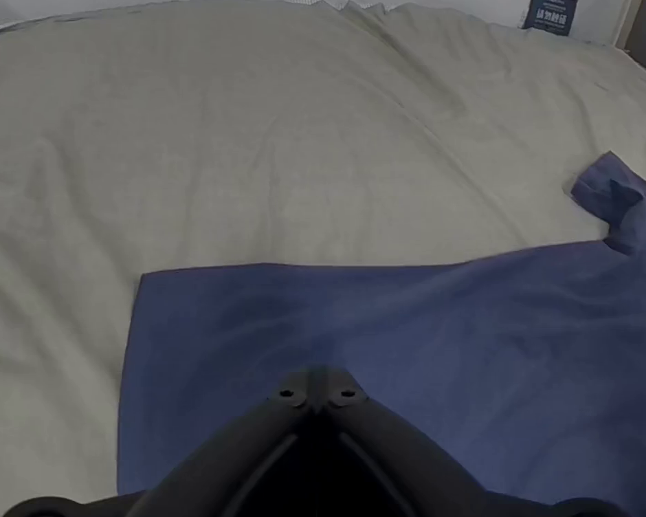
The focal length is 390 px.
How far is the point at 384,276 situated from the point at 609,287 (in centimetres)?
21.6

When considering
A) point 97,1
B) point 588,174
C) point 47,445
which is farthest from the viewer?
point 97,1

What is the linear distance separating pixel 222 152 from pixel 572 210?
0.379 metres

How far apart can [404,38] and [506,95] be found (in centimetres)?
22.5

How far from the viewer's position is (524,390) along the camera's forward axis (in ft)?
0.808

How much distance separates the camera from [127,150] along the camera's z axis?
0.361 m

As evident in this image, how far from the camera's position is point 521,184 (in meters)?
0.388

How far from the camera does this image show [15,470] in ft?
0.579

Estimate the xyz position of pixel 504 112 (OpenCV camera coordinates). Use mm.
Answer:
(256, -196, 483)

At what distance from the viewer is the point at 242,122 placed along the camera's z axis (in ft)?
1.347

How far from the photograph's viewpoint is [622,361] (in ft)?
0.857

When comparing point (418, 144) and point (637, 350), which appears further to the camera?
point (418, 144)

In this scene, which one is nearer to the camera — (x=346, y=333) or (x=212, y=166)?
(x=346, y=333)

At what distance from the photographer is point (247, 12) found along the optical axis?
652 mm

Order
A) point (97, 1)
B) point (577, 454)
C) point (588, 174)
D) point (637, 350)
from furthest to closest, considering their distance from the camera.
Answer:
point (97, 1) > point (588, 174) > point (637, 350) > point (577, 454)

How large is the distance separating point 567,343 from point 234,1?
842 millimetres

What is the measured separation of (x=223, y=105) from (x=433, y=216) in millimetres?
274

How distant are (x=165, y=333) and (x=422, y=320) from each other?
6.97 inches

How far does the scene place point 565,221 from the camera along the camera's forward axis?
0.361 metres

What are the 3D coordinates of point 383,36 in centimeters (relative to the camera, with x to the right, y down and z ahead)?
(11.0, -38.9, 61.1)

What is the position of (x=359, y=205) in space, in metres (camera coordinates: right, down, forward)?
(0.033, -0.047, 0.346)

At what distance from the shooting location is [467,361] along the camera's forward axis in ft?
0.840
